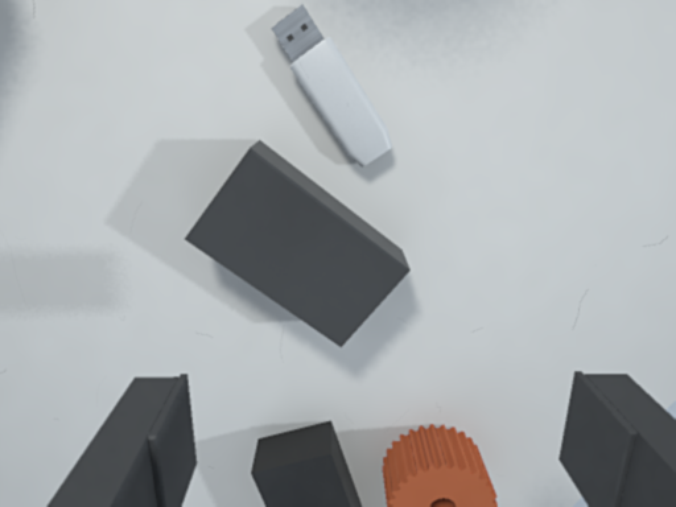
the gear seen at column 436, row 470 camera range: 18 centimeters
the USB stick seen at column 333, row 87 camera range: 15 centimeters
the box seen at column 299, row 244 camera range: 15 centimeters
point column 408, row 251 camera range: 18 centimeters
point column 151, row 347 camera range: 19 centimeters
